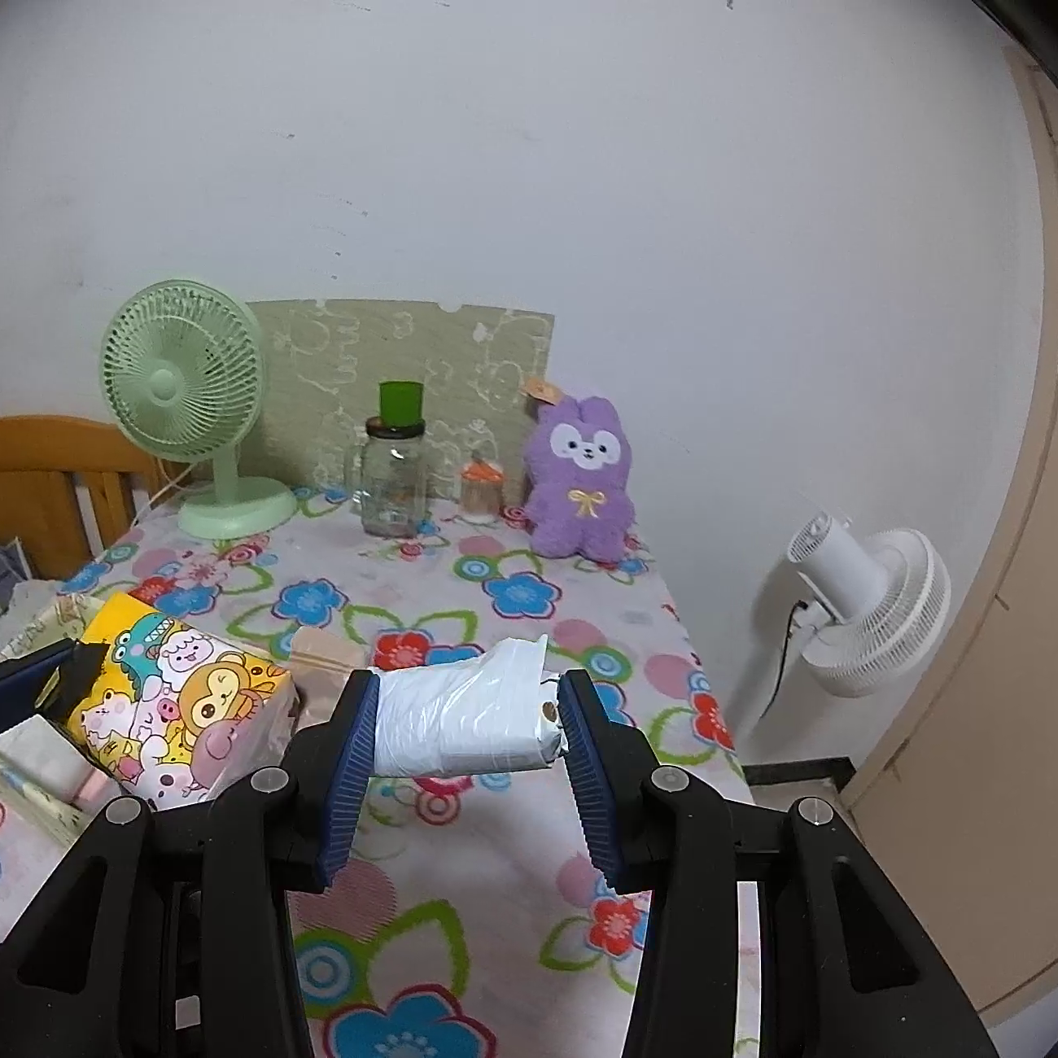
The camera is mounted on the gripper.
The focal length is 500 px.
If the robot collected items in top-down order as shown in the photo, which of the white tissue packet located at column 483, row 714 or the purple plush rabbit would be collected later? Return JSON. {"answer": "the white tissue packet"}
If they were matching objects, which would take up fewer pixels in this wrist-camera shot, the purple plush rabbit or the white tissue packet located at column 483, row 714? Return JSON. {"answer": "the purple plush rabbit"}
